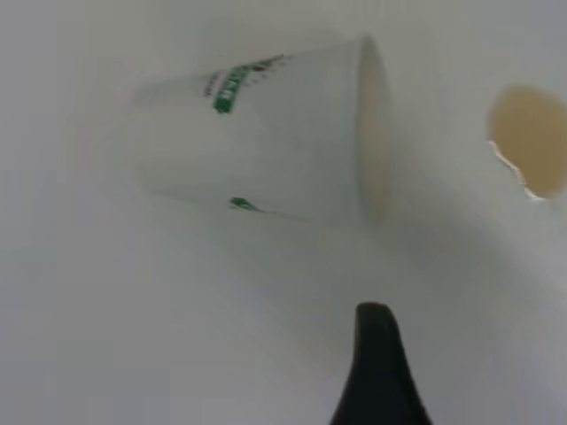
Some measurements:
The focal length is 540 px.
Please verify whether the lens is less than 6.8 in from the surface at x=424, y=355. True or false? false
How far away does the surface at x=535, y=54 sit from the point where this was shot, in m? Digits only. 0.296
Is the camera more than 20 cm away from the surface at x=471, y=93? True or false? true
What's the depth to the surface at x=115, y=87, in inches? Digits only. 13.1
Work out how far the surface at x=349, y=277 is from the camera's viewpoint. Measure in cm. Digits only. 31.4
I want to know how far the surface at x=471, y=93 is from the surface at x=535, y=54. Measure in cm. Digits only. 3.8
